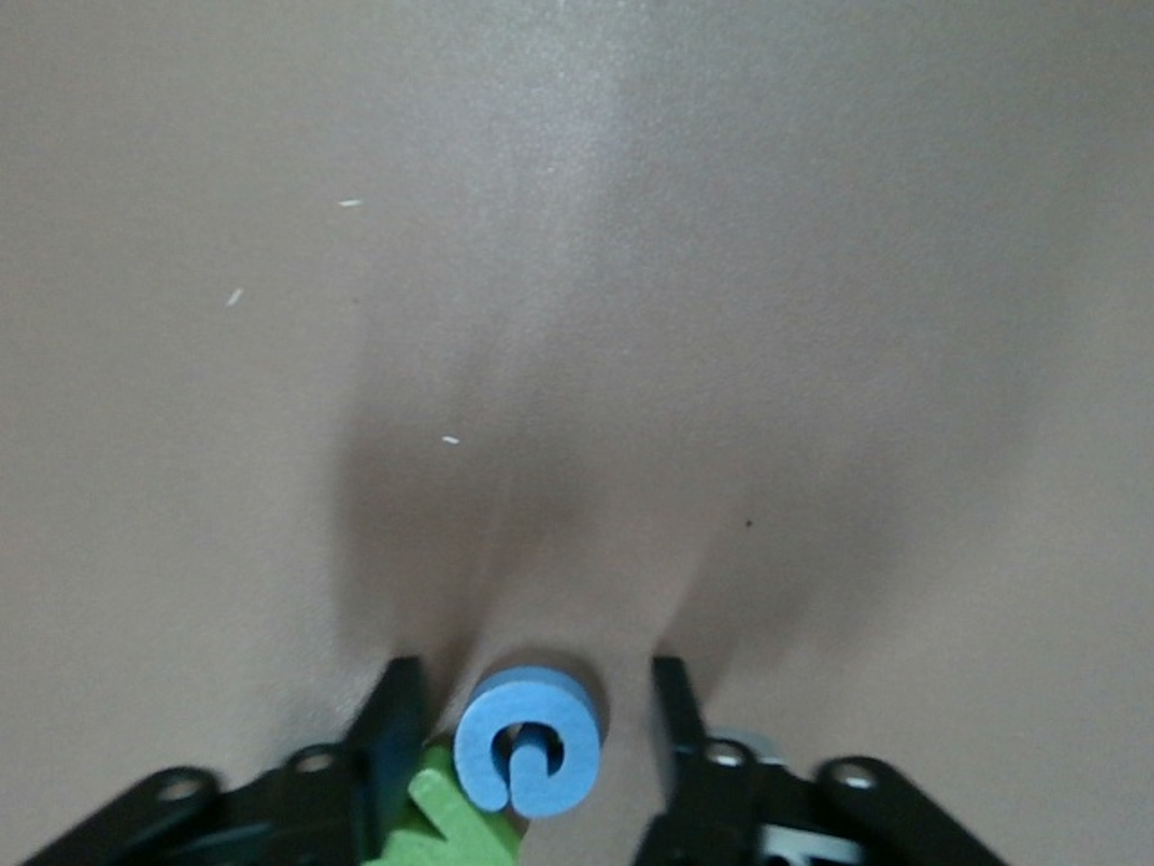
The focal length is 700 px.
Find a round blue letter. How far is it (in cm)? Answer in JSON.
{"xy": [531, 740], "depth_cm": 14.8}
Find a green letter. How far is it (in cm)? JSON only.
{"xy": [442, 821], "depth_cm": 14.9}
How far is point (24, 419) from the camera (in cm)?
14.9
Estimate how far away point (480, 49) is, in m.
0.138
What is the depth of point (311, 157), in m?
0.141
